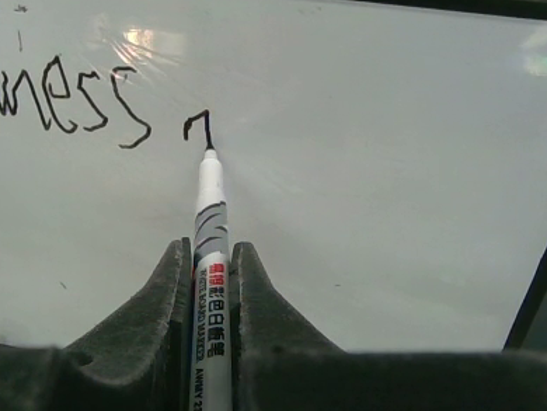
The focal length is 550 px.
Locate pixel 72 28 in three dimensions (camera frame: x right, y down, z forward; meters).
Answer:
(-0.069, -0.061, 0.183)

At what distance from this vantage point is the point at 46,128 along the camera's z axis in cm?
20.8

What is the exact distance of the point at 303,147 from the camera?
19.1 cm

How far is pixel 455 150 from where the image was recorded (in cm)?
18.1

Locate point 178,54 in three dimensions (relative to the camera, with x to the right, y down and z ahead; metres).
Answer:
(-0.032, -0.051, 0.181)

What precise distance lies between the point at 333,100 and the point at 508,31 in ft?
0.178

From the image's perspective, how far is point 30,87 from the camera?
0.199m

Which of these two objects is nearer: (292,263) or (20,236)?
(292,263)

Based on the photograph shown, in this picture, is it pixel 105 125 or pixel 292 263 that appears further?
pixel 292 263

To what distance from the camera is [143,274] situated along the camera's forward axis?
24.2 centimetres

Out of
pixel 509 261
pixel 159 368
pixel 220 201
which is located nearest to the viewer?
pixel 159 368

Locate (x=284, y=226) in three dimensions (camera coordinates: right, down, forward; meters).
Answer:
(0.004, 0.008, 0.212)

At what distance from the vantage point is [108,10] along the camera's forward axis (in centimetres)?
17.7

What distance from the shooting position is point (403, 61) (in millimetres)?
168

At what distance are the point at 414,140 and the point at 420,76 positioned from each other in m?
0.022

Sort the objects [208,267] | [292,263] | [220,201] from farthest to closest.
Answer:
1. [292,263]
2. [220,201]
3. [208,267]

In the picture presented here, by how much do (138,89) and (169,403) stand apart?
13.4 cm

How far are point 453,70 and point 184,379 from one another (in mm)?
121

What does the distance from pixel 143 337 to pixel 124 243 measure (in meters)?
0.154

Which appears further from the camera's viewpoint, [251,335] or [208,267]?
[208,267]

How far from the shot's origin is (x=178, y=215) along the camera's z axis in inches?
8.64

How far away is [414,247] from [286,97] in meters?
0.074

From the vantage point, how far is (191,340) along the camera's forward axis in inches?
4.29
